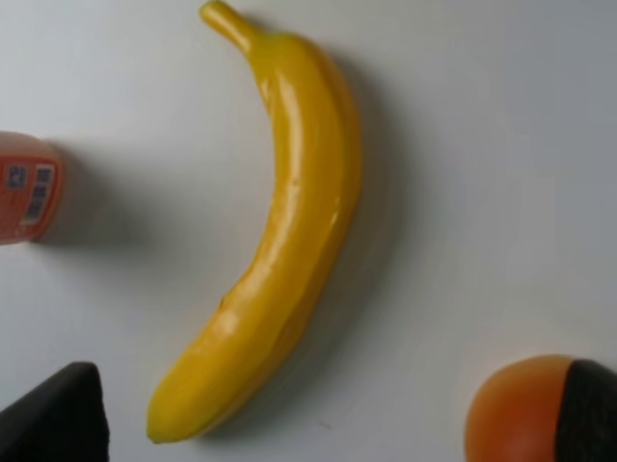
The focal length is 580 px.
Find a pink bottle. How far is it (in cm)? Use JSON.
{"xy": [31, 166], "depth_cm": 25.1}
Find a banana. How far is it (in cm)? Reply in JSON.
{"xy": [257, 324], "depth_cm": 22.0}
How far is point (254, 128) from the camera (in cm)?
25.1
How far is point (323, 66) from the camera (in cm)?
21.8
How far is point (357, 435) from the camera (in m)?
0.246
